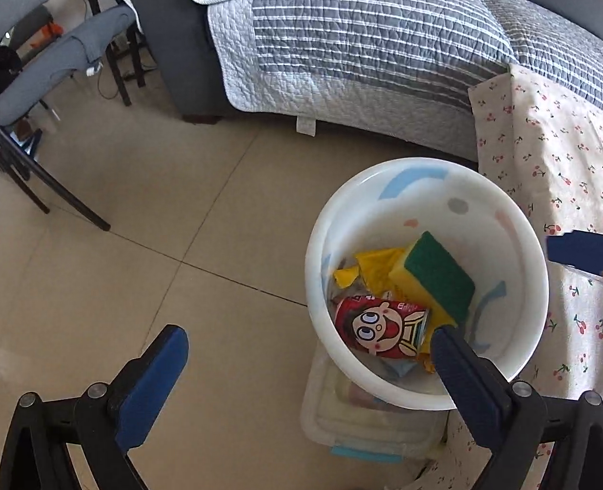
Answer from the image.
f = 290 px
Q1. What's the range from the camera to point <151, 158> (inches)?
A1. ~28.0 inches

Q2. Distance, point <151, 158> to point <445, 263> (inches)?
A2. ~29.9 inches

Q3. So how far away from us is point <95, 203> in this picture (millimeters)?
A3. ~660 millimeters

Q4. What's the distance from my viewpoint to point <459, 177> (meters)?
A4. ~0.210 meters

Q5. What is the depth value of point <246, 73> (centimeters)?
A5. ~51.5 centimeters

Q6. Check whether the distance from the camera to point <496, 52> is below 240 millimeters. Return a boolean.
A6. false

